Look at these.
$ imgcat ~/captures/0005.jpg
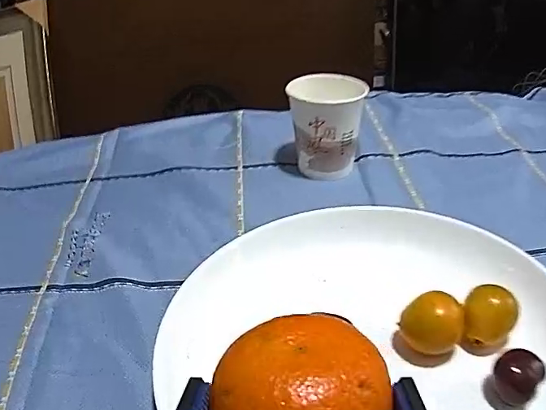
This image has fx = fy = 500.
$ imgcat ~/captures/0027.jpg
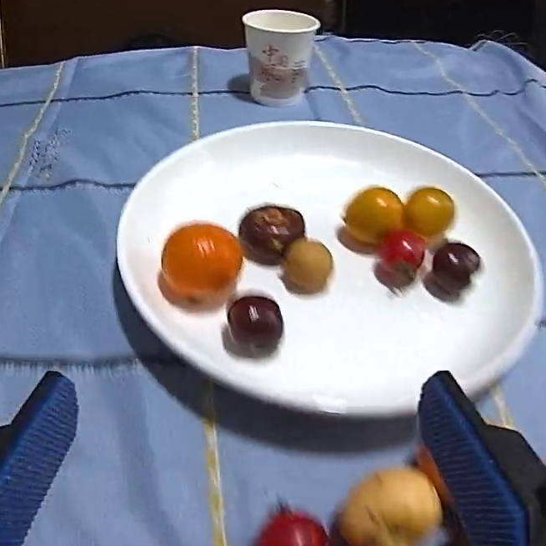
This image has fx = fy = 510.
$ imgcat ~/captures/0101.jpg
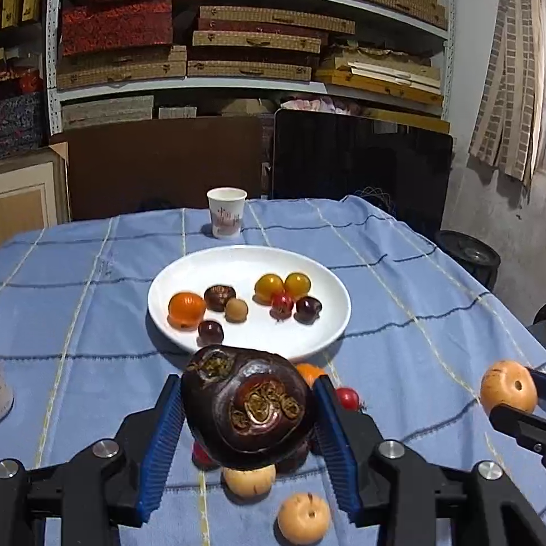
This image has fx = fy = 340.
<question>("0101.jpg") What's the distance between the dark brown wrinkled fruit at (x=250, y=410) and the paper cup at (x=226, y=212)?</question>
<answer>around 0.542 m</answer>
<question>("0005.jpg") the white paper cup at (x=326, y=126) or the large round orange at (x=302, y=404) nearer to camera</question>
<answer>the large round orange</answer>
